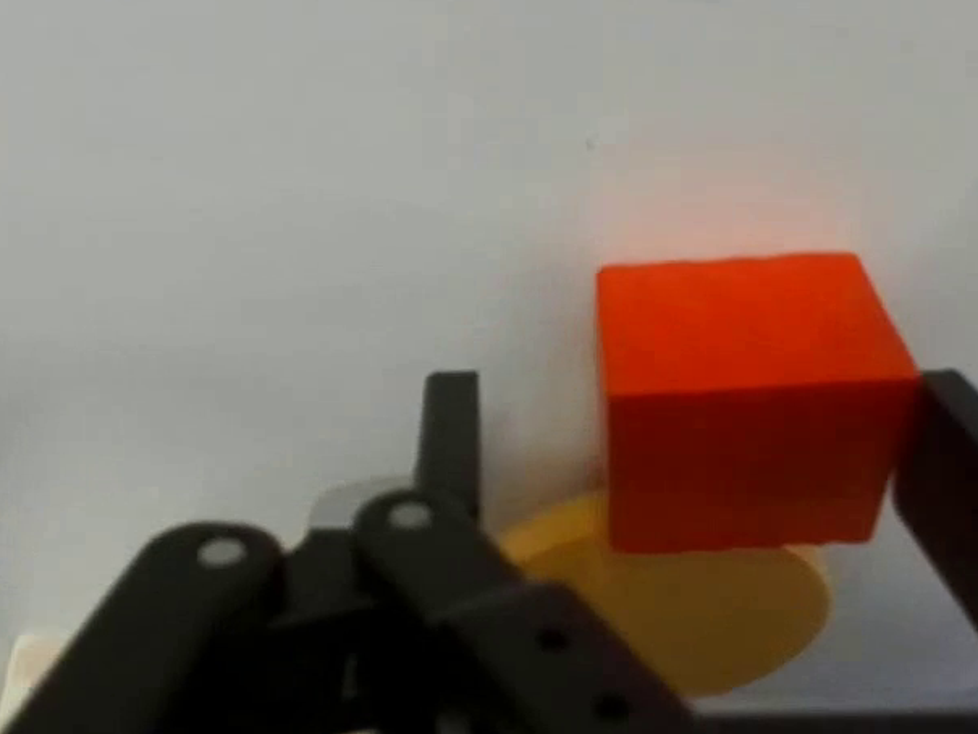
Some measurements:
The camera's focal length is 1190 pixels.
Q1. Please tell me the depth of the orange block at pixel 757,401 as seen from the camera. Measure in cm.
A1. 15.5 centimetres

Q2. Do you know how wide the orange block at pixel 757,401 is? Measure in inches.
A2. 1.6 inches

